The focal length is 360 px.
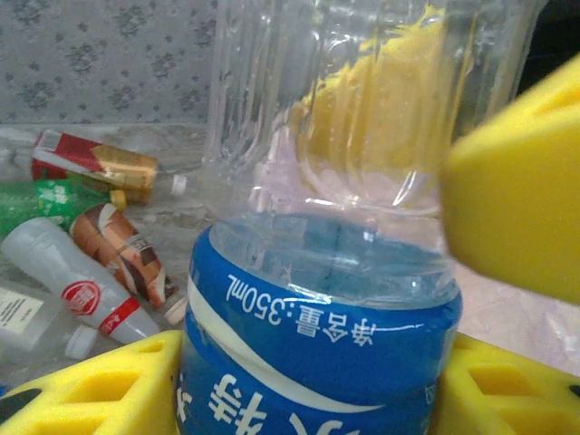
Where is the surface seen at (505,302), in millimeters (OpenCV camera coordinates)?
(186, 74, 311)

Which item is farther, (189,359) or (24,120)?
(24,120)

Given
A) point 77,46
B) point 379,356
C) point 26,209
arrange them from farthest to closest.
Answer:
point 77,46 > point 26,209 > point 379,356

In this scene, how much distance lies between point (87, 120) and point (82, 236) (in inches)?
10.79

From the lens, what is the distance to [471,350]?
0.250ft

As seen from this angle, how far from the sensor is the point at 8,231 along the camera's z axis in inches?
15.08

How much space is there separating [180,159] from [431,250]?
58.4 cm

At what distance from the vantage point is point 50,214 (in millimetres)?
393

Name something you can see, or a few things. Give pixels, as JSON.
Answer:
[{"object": "clear blue-labelled plastic bottle", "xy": [317, 309]}]

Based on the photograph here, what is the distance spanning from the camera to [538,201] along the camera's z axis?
3.4 cm

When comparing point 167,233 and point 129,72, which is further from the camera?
point 129,72

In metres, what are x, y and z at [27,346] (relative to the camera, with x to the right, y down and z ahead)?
(-0.237, 0.114, 0.312)

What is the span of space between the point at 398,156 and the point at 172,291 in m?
0.397

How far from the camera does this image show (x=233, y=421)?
61mm

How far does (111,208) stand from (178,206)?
0.418 ft

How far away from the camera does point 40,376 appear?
1.120 ft

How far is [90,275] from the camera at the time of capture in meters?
0.366

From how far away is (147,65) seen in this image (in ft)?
1.823
